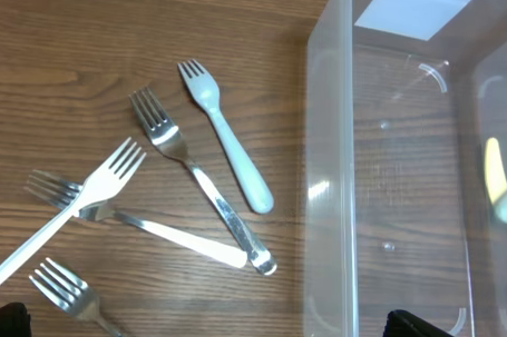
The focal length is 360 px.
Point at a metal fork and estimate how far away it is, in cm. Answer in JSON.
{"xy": [158, 125], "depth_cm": 31.6}
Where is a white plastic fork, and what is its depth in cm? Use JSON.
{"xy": [201, 82], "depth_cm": 32.8}
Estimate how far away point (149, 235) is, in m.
0.30
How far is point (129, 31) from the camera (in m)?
0.34
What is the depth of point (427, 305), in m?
0.32
